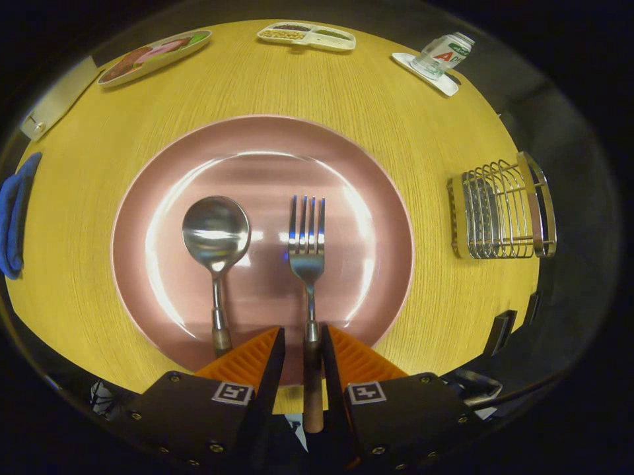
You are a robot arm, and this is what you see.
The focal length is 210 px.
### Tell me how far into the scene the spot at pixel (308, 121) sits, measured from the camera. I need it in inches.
Somewhere near 5.0 in.

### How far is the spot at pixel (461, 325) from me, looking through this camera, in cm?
Around 18.7 cm.

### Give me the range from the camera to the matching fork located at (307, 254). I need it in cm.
Maybe 14.5 cm.

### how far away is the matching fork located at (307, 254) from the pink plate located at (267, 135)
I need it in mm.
Around 104 mm, point to point.

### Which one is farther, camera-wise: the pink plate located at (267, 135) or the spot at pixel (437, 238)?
The more distant is the spot at pixel (437, 238).

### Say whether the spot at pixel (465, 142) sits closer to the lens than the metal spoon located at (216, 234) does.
No.

